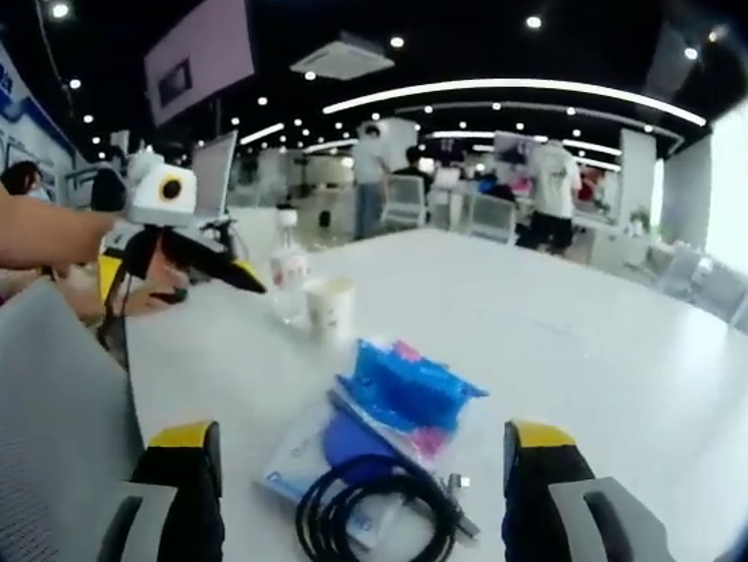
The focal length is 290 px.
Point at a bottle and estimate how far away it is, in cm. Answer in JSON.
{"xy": [288, 264], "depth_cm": 41.8}
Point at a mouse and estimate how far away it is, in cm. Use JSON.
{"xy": [173, 298], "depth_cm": 51.7}
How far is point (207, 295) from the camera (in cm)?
57.7
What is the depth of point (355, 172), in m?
3.76
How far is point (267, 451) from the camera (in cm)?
23.2
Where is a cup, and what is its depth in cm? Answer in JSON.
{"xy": [328, 295], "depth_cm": 36.9}
